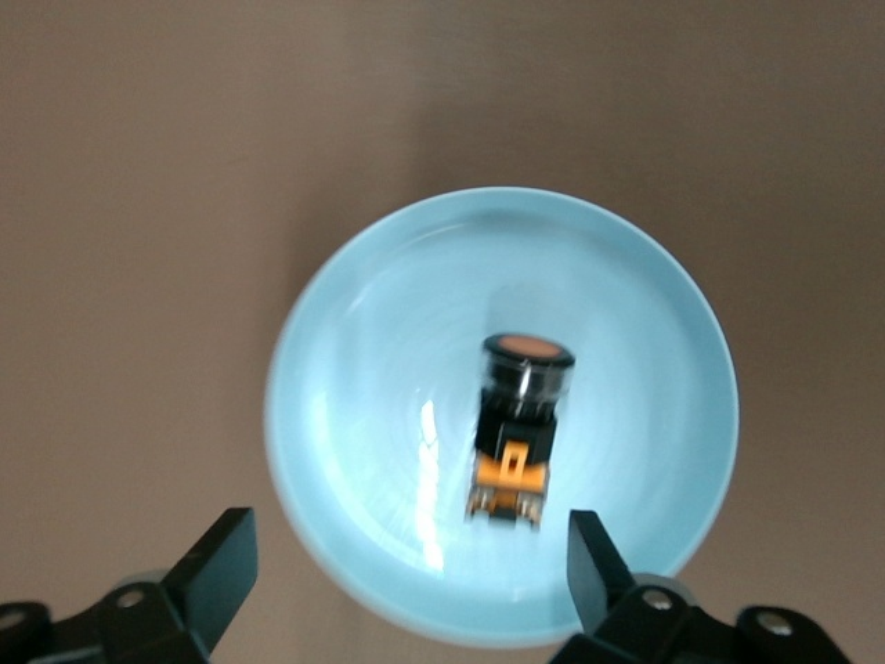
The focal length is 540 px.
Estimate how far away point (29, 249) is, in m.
0.236
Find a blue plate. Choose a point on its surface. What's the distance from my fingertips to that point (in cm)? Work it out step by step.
Where the fingertips would meet: at (413, 540), depth ≈ 16.4 cm
Blue plate: at (376, 370), depth ≈ 22.6 cm
Forward = object depth − fingertip depth = 22.6 − 16.4 = 6.2 cm
Right of the fingertips ≈ -1.9 cm
Down from the fingertips ≈ -4.9 cm
Distance = √(forward² + right² + down²) = √(6.2² + (-1.9)² + (-4.9)²) = 8.1 cm
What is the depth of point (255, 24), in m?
0.221
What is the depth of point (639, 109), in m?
0.217
